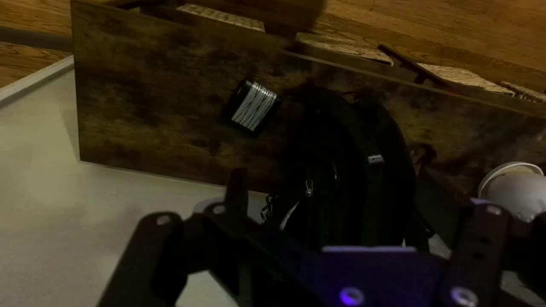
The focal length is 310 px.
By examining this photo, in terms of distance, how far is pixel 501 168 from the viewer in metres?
0.77

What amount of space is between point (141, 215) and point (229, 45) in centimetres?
40.0

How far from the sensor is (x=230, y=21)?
1059 millimetres

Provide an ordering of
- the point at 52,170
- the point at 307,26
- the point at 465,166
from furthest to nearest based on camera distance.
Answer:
the point at 307,26 > the point at 465,166 > the point at 52,170

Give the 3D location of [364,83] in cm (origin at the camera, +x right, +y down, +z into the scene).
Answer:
(19.0, -15.1, 66.7)

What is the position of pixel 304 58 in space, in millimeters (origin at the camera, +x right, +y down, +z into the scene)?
(61, -196, 636)

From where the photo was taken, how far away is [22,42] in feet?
4.28

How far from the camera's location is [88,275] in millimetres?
529

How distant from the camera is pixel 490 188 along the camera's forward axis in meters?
0.79

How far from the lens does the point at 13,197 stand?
63.0 centimetres

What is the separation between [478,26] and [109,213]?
1.57m

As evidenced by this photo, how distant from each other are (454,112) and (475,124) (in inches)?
2.64

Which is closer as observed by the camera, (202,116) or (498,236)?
(498,236)

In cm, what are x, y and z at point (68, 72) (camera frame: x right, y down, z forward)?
(-76.9, -30.7, 116.9)

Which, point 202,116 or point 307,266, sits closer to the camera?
point 307,266

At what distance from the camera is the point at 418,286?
3.24 inches

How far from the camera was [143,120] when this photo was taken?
68.6cm

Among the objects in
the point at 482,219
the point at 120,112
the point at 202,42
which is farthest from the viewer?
the point at 120,112

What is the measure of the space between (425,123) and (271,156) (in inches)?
14.32

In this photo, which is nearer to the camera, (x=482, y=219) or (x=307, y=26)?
(x=482, y=219)

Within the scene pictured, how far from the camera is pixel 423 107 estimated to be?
700 mm

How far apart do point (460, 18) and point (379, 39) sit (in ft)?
1.13

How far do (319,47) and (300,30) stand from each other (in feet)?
1.32
